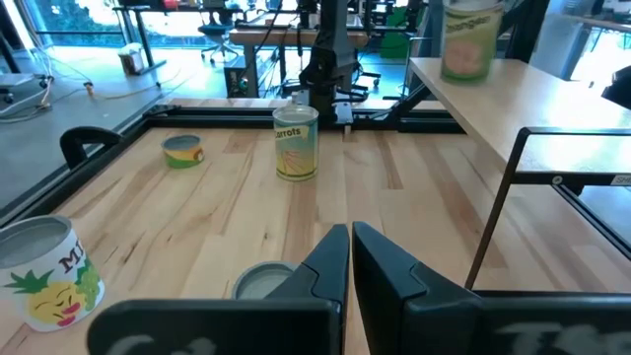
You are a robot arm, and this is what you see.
Imagine wiping the image blank with a sideways stroke beginning at the right border. Does the pineapple can at [51, 282] vanish ahead of the centre point? -> no
Seen from the camera, does reaching the yellow-green can at [294, 116] from its left put the hand between the pineapple can at [51, 282] and the yellow-green can at [294, 116]? -> yes
If this photo were flipped horizontally, which side of the yellow-green can at [294, 116] would the yellow-green label at [471, 26] appear on, right or left? -> left
First claim: the pineapple can at [51, 282] is nearer the camera than the yellow-green label at [471, 26]. Second claim: the yellow-green label at [471, 26] is nearer the camera than the pineapple can at [51, 282]. Which is false, the second claim or the first claim? -> the second claim
